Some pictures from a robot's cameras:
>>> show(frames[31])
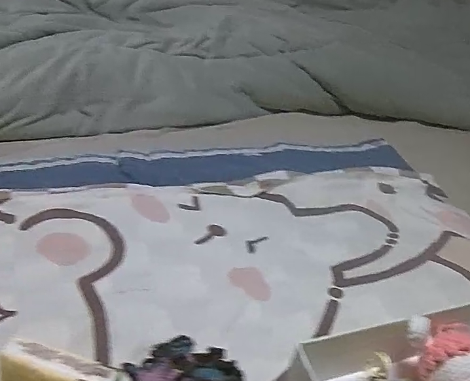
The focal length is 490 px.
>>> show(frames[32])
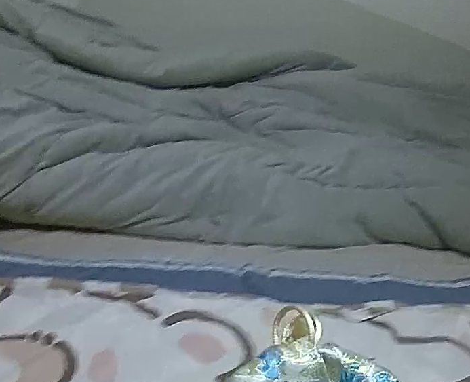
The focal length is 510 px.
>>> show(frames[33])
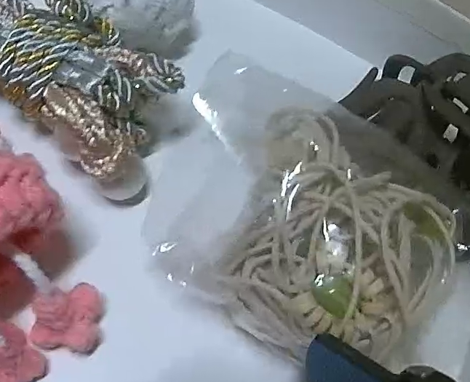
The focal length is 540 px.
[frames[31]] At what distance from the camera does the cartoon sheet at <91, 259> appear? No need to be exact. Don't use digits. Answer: Forty-one centimetres
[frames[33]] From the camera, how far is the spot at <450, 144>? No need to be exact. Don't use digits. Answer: Nineteen centimetres
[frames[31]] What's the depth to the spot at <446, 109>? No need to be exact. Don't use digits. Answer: Ninety centimetres
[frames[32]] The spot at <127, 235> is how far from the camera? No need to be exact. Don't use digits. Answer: Seventy-two centimetres
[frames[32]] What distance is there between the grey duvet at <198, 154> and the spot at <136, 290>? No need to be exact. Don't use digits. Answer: Twenty-nine centimetres
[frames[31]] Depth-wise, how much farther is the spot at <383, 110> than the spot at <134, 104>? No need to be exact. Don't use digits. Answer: Nineteen centimetres
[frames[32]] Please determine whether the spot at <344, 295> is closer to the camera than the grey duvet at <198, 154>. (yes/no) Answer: Yes
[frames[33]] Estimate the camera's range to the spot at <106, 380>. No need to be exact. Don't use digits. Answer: Sixteen centimetres
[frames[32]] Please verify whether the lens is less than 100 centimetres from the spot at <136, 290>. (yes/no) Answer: Yes
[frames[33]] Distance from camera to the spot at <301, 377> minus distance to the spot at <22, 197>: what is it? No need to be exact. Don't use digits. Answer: Four centimetres
